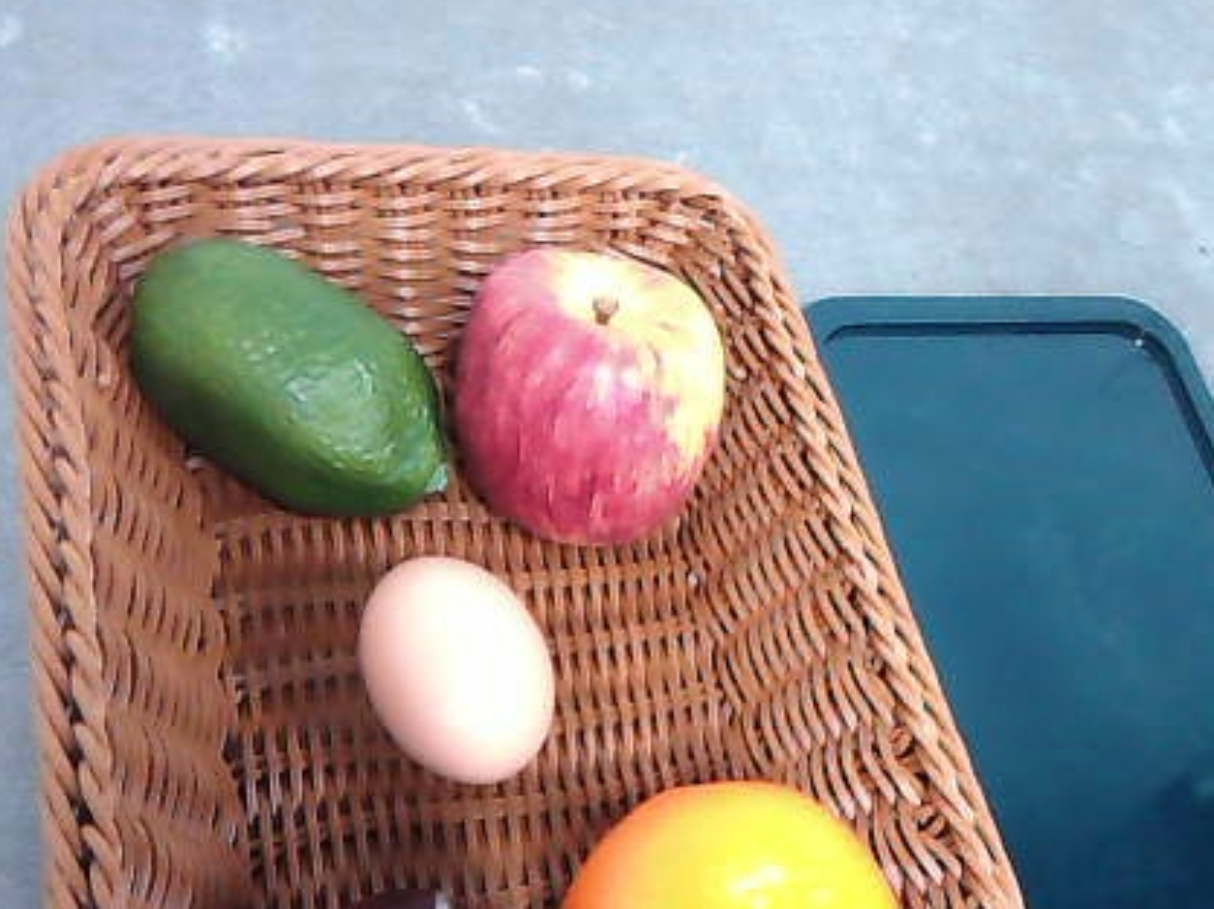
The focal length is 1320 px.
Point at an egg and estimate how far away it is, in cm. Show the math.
Pixel: (451, 649)
Opposite edges: (455, 559), (455, 779)
Size in pixels = 779 - 559 = 220 px
True size ≈ 5.5 cm
Distance = focal length * true size / size in pixels = 1320 * 5.5 / 220 = 33.0 cm
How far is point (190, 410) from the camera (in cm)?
32.8
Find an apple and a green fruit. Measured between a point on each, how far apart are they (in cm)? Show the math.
Apple: at (593, 358), depth ≈ 32.3 cm
Green fruit: at (265, 364), depth ≈ 31.8 cm
Gap across the image ≈ 7.8 cm
Depth gap = 32.3 - 31.8 = 0.5 cm
Distance = sqrt(gap across the image^2 + depth gap^2) = sqrt(7.8^2 + 0.5^2) = 7.8 cm
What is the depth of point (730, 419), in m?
0.384
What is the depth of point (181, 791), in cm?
29.2
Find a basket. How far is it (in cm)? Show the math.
Pixel: (233, 800)
Opposite edges: (41, 764), (946, 709)
Size in pixels = sqrt((946 - 41)^2 + (764 - 709)^2) = 907 px
True size ≈ 19.8 cm
Distance = focal length * true size / size in pixels = 1320 * 19.8 / 907 = 28.8 cm
